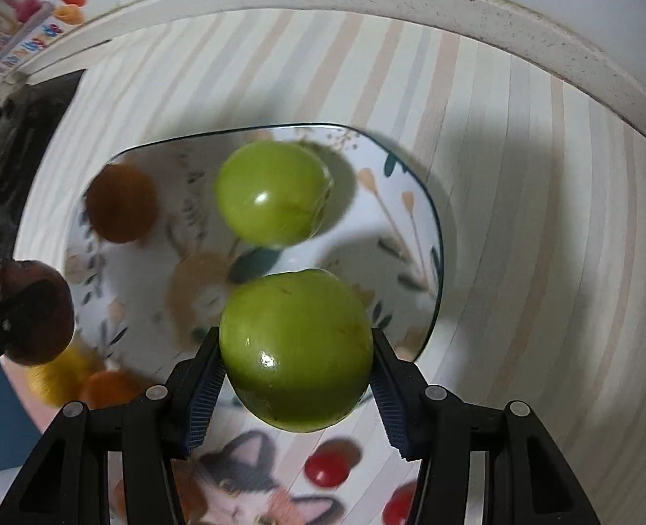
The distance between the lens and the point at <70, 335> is 0.121 m.
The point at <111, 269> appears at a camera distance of 0.196 m.
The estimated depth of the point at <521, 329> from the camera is 0.147 m.
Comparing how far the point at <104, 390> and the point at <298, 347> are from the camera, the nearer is the point at <298, 347>.
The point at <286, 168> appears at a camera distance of 0.126 m.
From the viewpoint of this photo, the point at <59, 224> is 0.231 m away.
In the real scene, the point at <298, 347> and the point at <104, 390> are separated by 0.167 m, point to point.
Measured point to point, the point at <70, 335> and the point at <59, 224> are 0.199 m apart.
